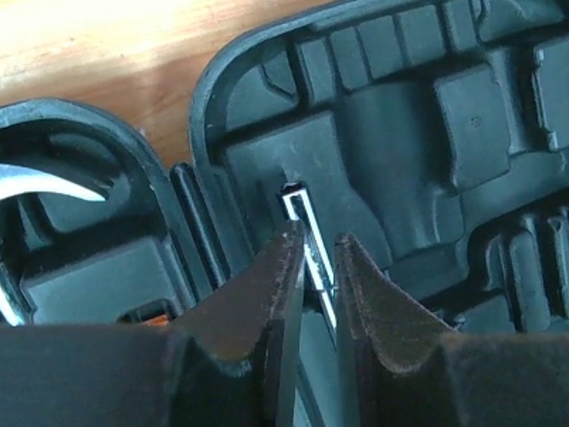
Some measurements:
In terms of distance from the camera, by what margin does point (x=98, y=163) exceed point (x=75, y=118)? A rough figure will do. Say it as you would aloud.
three centimetres

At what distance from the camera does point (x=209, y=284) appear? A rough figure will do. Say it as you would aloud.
sixteen centimetres

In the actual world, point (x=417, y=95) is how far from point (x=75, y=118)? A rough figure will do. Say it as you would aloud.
ten centimetres

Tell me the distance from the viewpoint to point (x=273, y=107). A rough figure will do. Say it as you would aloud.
seventeen centimetres

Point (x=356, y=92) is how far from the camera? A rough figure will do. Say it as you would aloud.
eighteen centimetres

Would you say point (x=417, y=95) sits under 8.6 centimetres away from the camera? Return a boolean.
false

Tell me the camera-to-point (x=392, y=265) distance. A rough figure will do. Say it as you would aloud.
nineteen centimetres

